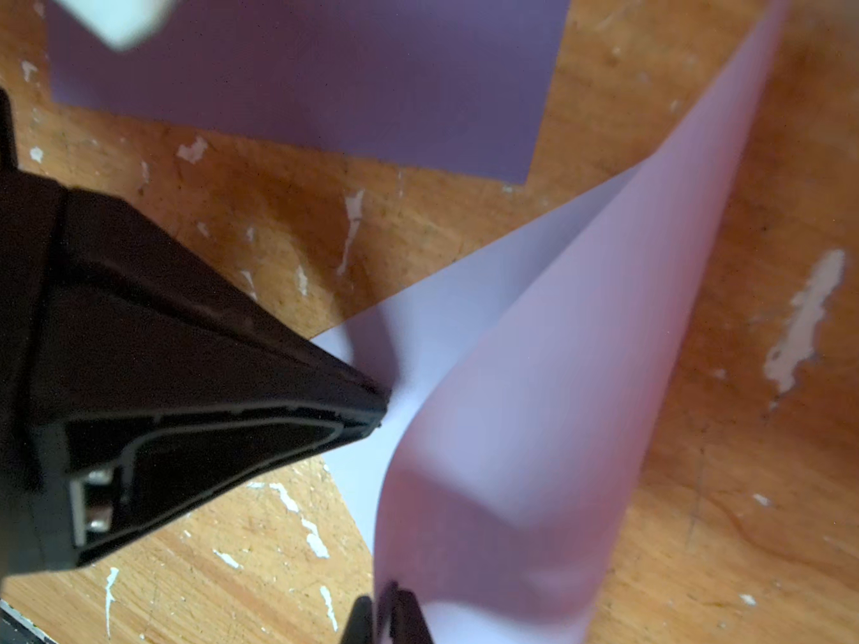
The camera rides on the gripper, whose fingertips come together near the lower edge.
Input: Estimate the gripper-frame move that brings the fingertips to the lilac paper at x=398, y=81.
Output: right 0.002 meters, up 0.100 meters, forward 0.057 meters
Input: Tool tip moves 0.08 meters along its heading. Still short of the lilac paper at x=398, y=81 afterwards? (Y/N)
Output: N
